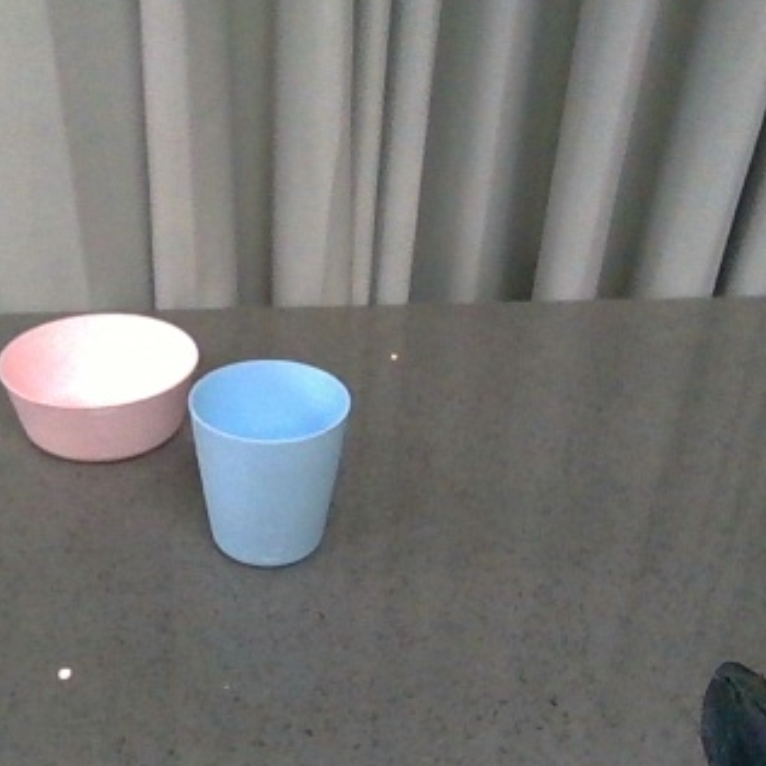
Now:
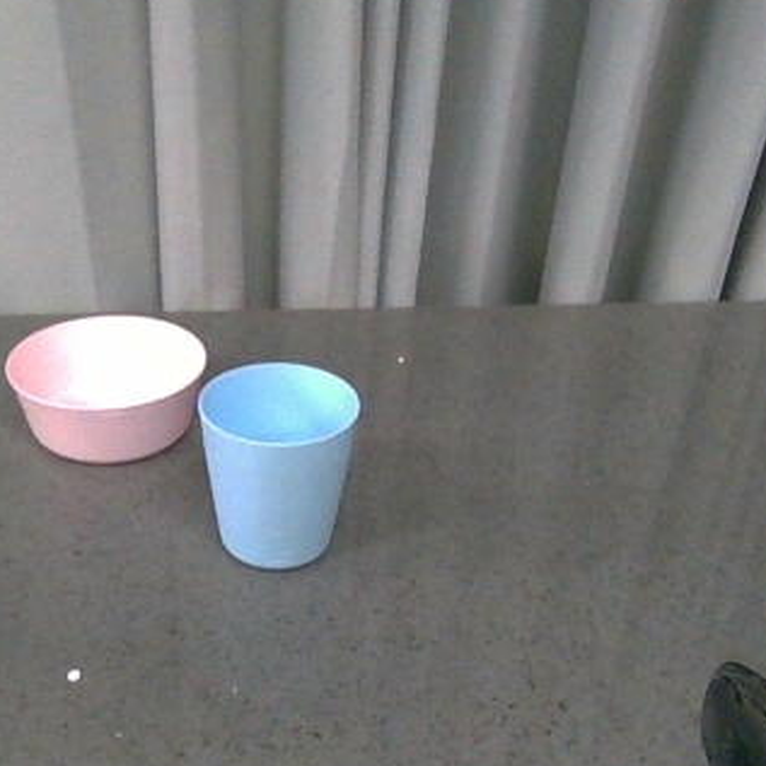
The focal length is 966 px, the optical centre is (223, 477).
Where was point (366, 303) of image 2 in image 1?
[359, 300]
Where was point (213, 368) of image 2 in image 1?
[205, 366]
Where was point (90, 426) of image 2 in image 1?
[81, 424]
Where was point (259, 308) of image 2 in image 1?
[253, 305]
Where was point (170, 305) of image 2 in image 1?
[163, 303]
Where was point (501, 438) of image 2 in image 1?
[494, 435]
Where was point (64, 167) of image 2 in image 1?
[56, 166]
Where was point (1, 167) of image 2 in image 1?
out of view
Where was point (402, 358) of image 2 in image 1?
[395, 355]
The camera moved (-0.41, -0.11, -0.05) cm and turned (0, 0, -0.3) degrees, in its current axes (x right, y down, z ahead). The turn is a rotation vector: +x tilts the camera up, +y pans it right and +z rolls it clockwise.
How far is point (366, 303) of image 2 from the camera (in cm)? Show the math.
Match in image 1: (359, 300)
Lens distortion: small
With the camera's turn undone = (359, 300) rotated by (0, 0, 0.3) degrees = (360, 301)
Disparity in x = 360 - 366 = -6 px, too small to triangulate
Estimated depth ≈ 74.9 cm
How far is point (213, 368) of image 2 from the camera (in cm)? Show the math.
Match in image 1: (205, 366)
Lens distortion: small
With the camera's turn undone = (205, 366) rotated by (0, 0, 0.3) degrees = (206, 366)
Disparity in x = 206 - 213 = -7 px, too small to triangulate
Estimated depth ≈ 66.5 cm
